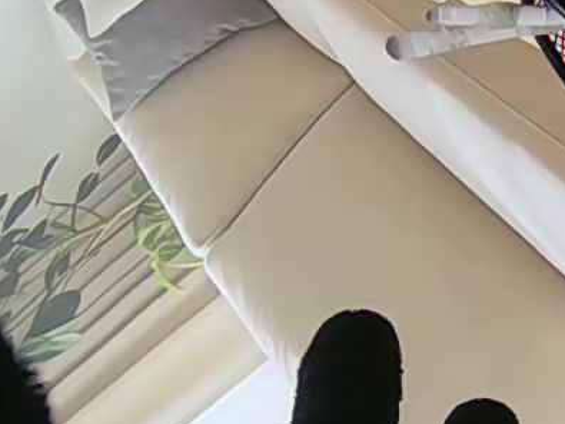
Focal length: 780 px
The estimated depth of the spot at (299, 219) from the camera is 0.705m.
Between the spot at (130, 212) and the spot at (361, 202), the one lying at greater depth is the spot at (130, 212).
With the spot at (481, 270) set to zero depth, the spot at (418, 76) sits at 0.120m.
The distance from the spot at (448, 239) to the spot at (361, 202) is 0.093m.
